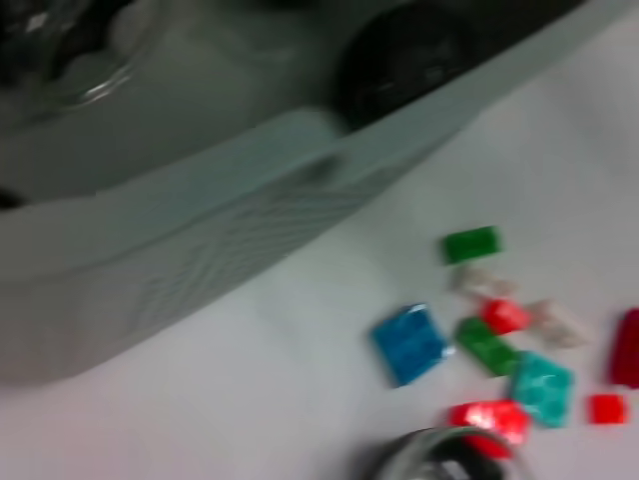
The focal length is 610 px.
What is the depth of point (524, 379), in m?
0.319
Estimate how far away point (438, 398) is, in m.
0.306
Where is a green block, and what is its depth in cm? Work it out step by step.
Pixel: (477, 339)
Edges: (462, 324), (514, 371)
Span in pixels = sqrt((514 - 462)^2 + (371 - 324)^2) = 70 px
Physical span: about 3.9 cm
Depth = focal length * physical span / span in pixels = 610 * 3.9 / 70 = 34.0 cm
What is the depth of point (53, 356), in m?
0.188
